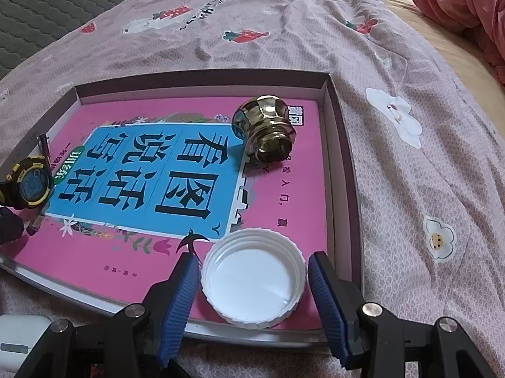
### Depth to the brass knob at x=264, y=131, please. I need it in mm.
Roughly 172 mm from the viewpoint.

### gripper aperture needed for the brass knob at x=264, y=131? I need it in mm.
Somewhere near 37 mm.

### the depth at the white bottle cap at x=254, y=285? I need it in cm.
It's about 12.2 cm away.

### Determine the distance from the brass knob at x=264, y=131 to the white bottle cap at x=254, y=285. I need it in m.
Approximately 0.098 m.

